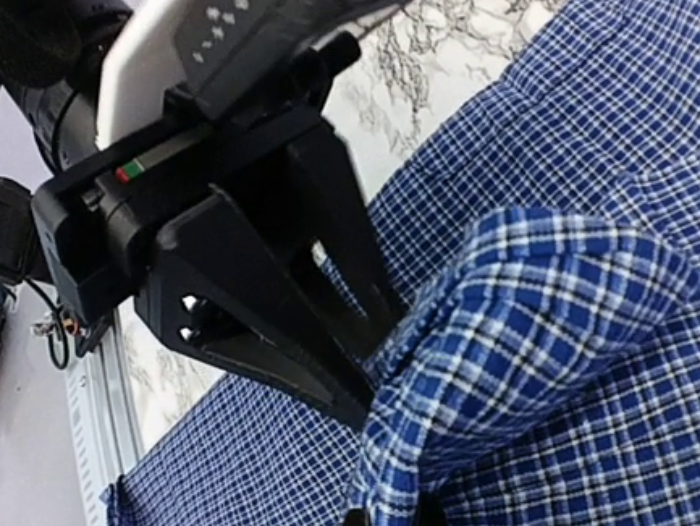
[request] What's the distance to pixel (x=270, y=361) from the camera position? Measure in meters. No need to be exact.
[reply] Roughly 0.16 meters
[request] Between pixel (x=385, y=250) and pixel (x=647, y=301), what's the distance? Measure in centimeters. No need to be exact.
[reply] Roughly 14 centimeters
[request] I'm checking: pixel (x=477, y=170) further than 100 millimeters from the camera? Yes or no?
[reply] Yes
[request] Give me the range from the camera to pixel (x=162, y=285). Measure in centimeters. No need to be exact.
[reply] Roughly 14 centimeters
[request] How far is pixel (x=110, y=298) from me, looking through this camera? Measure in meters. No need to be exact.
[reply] Roughly 0.15 meters
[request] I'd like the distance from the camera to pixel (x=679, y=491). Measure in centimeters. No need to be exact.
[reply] Roughly 12 centimeters
